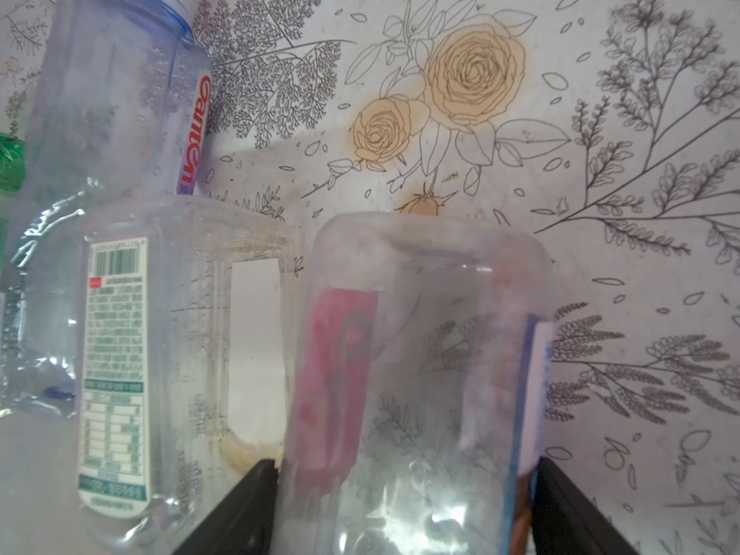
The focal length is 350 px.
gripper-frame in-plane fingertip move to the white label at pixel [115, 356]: left: 8.4 centimeters, up: 2.2 centimeters
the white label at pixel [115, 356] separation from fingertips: 9.0 centimeters
